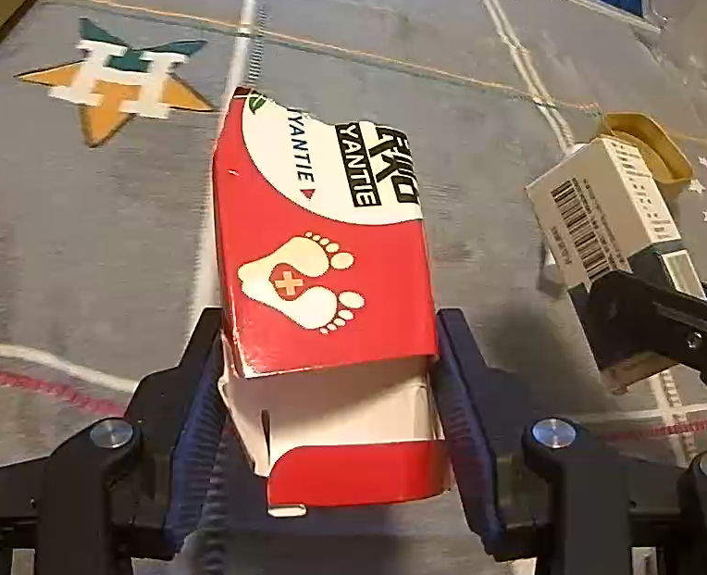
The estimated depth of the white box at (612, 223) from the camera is 16.2 cm.
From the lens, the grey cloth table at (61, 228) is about 19.9 cm away.
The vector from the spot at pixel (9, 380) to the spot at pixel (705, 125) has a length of 55.4 cm.
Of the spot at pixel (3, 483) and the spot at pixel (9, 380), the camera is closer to the spot at pixel (3, 483).
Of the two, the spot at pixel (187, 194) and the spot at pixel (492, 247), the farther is the spot at pixel (492, 247).
